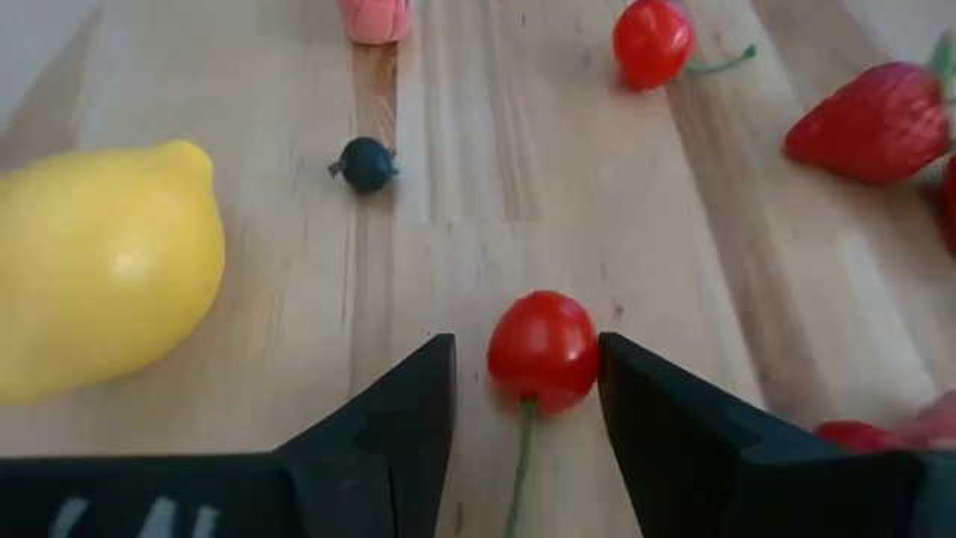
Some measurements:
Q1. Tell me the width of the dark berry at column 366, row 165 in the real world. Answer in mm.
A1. 14 millimeters

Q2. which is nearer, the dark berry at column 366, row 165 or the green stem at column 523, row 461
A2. The green stem

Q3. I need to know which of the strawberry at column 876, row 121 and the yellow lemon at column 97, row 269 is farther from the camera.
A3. The strawberry

